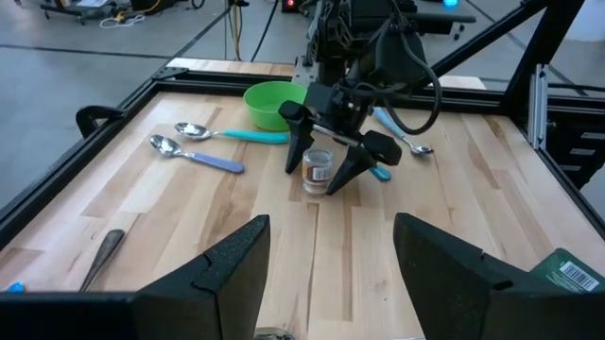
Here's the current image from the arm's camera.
The small jar lies ahead of the gripper tips, along the gripper axis, by 0.29 m.
